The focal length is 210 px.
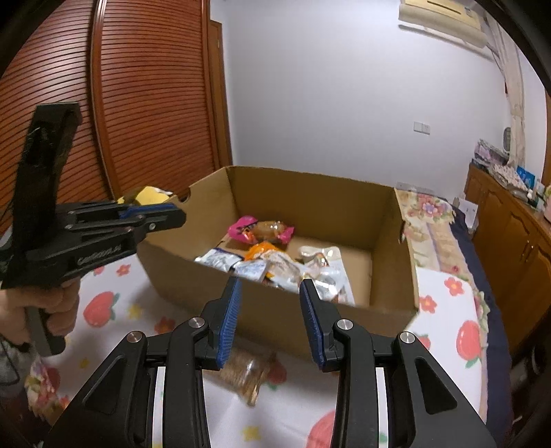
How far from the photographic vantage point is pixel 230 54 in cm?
162.8

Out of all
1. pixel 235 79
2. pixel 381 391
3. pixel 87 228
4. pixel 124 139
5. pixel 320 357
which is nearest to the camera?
pixel 320 357

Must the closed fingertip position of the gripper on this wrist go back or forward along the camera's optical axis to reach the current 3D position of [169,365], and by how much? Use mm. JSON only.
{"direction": "back", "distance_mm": 77}

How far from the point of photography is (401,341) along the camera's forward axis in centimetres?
5.9

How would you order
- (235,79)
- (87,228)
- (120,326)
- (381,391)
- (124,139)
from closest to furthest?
(87,228) → (381,391) → (120,326) → (124,139) → (235,79)

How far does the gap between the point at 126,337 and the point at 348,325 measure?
8.8cm

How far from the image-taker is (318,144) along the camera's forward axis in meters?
1.879

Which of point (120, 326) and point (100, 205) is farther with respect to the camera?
point (120, 326)

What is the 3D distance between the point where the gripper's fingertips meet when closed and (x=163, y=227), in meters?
0.109

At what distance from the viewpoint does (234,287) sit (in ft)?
0.354

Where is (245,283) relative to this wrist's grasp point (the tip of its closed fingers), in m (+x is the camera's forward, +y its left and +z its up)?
(0.021, 0.019, -0.004)

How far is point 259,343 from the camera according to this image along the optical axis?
0.211 m

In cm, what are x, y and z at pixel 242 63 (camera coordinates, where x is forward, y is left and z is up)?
(165.8, 27.6, 167.0)

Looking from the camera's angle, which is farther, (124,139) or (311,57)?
(311,57)

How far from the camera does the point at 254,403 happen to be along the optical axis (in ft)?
0.518

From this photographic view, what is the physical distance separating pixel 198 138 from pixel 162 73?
0.438m

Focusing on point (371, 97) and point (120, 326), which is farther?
point (371, 97)

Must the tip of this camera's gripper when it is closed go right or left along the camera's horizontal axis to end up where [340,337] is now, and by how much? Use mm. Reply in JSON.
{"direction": "right", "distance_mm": 25}

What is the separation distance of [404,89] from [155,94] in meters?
1.848

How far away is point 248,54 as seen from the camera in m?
1.580

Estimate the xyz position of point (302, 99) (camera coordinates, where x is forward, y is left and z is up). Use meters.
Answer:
(1.690, -0.296, 1.193)

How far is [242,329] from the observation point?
0.672ft

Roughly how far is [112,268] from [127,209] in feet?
0.813

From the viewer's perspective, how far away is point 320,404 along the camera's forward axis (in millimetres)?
152

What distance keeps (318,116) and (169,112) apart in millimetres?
1378

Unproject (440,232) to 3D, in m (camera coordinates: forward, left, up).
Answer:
(0.797, -0.836, -0.016)
